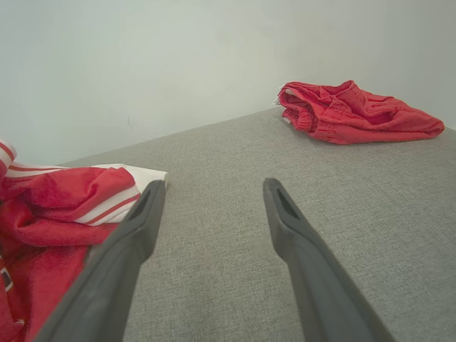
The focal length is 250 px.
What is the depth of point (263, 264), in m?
0.189
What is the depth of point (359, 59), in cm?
59.5
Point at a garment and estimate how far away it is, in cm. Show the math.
Pixel: (344, 115)
Endpoints: (360, 89), (361, 142)
Apparent size = √((361 - 360)² + (142 - 89)²) = 53 px
True size ≈ 6.0 cm
Depth = focal length × true size / apparent size = 250 × 6.0 / 53 = 28.3 cm
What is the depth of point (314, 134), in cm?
30.2
